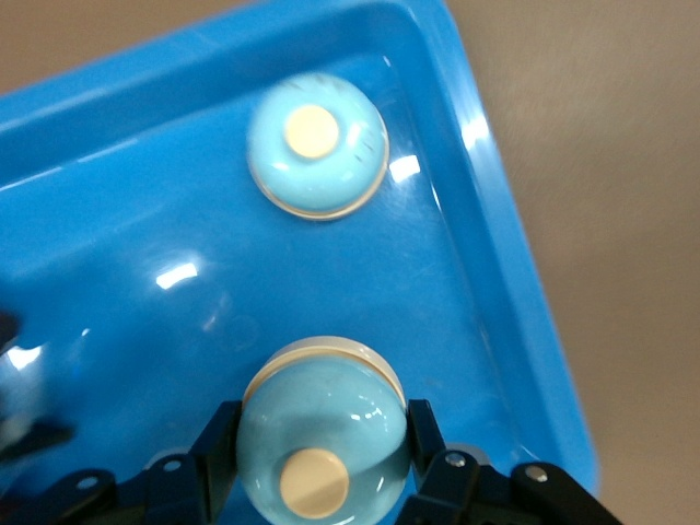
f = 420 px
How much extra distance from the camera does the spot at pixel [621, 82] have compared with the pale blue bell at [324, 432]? around 8.1 cm
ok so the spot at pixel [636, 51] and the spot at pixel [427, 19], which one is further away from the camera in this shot the spot at pixel [636, 51]
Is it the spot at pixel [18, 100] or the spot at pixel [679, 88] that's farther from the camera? the spot at pixel [679, 88]
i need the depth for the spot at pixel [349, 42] around 19.5 cm
